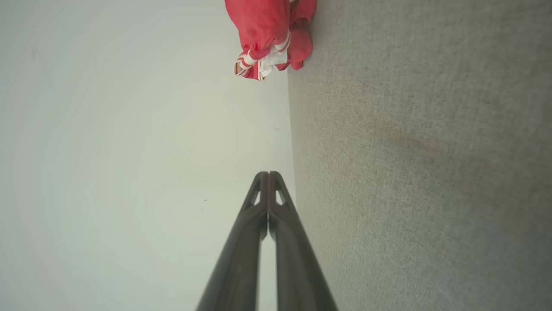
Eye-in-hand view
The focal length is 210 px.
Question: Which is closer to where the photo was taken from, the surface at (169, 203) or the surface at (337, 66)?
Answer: the surface at (337, 66)

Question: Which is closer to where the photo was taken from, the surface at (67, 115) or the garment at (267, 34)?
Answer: the garment at (267, 34)

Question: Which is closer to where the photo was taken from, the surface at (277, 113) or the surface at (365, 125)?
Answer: the surface at (365, 125)

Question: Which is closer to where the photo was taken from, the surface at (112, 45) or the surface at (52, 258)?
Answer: the surface at (112, 45)

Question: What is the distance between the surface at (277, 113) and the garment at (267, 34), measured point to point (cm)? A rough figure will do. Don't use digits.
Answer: thirty-six centimetres

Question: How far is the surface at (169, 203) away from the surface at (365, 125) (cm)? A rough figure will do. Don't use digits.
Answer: fifty-six centimetres

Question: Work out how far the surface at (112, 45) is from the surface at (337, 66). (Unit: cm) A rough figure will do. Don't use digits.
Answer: forty-nine centimetres

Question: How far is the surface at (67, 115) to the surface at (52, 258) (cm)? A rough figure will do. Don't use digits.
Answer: forty-three centimetres

